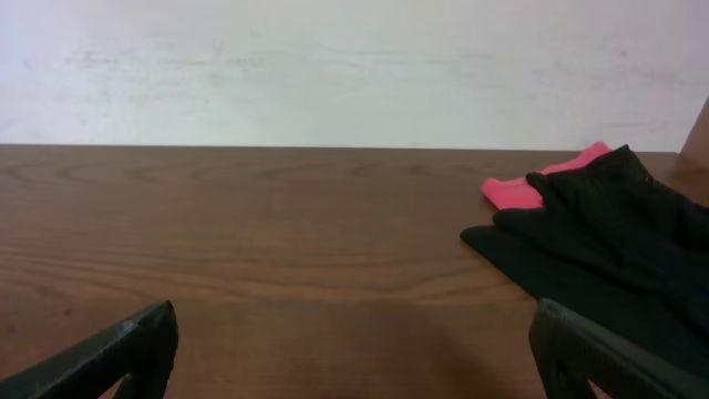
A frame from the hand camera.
how far away is pixel (392, 302) from pixel (530, 68)
Answer in inches. Return JSON.
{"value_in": 17.4}
Next: depth of pixel (140, 141) minus depth of pixel (86, 280). Answer in inches. Return JSON.
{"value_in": 10.8}
Need depth of pixel (206, 185) from the camera. Answer in inches. Return JSON.
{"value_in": 19.6}
